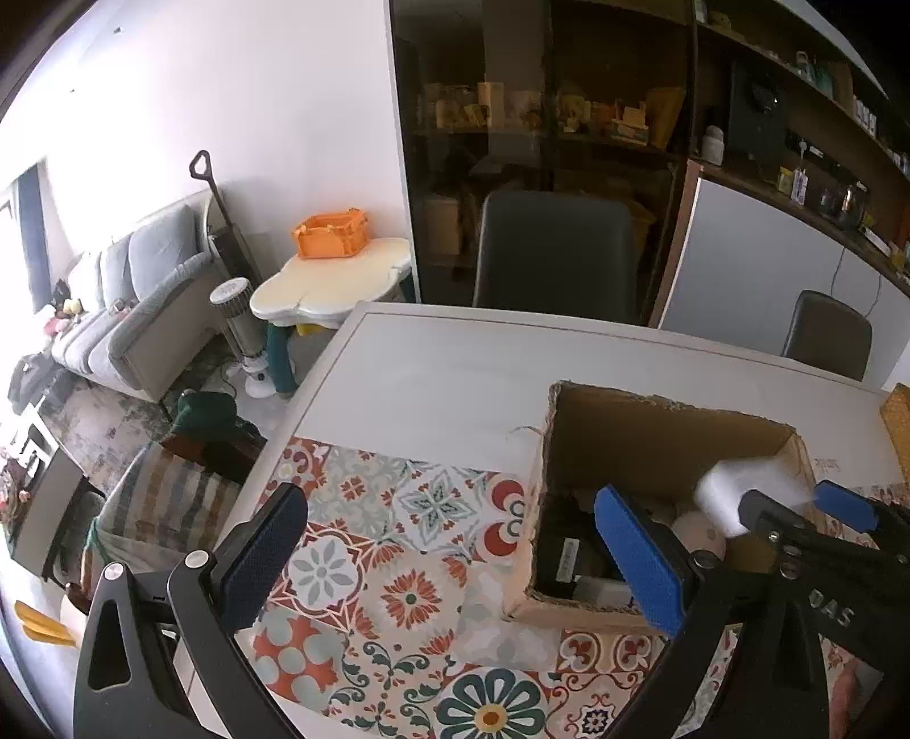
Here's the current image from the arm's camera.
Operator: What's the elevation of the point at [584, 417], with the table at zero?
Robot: About 0.124 meters
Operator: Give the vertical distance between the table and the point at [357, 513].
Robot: About 0.000 meters
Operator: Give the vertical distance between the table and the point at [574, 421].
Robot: About 0.118 meters
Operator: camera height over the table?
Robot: About 0.325 meters
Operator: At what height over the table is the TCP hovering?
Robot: About 0.207 meters
